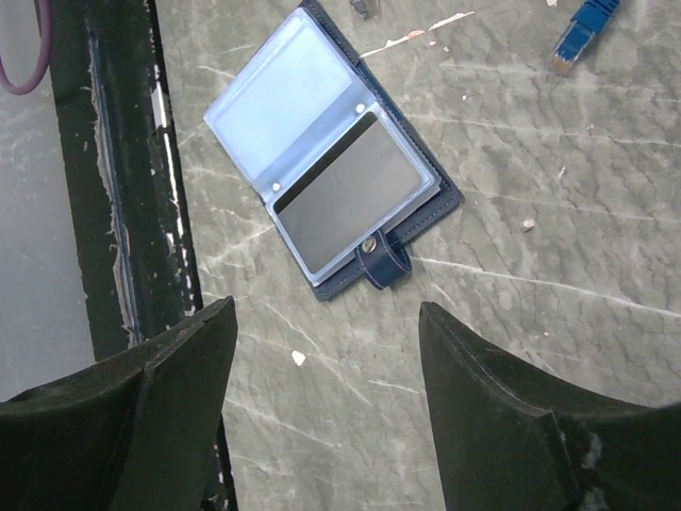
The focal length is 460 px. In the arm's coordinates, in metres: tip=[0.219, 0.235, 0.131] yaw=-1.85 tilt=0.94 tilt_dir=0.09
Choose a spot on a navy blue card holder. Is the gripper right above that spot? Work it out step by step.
Navy blue card holder: at (338, 165)
Going straight down, the gripper lands at: (430, 283)
Offset right in the image ≈ -0.051 m
Offset up in the image ≈ 0.068 m
Image right, in the arm's axes = (cos(yaw), sin(yaw)) = (cos(-1.85), sin(-1.85)) = (-0.276, -0.961)
Image up, in the arm's axes = (-sin(yaw), cos(yaw)) = (0.961, -0.276)
Move = offset right × image right + offset up × image up = -0.051 × (-0.276, -0.961) + 0.068 × (0.961, -0.276) = (0.079, 0.030) m
Target = tip + move = (0.219, 0.235) + (0.079, 0.030) = (0.298, 0.265) m
Distance to move = √(0.079² + 0.030²) = 0.085 m
Lined up (within 0.02 m)? 0.085 ≥ 0.02, so no
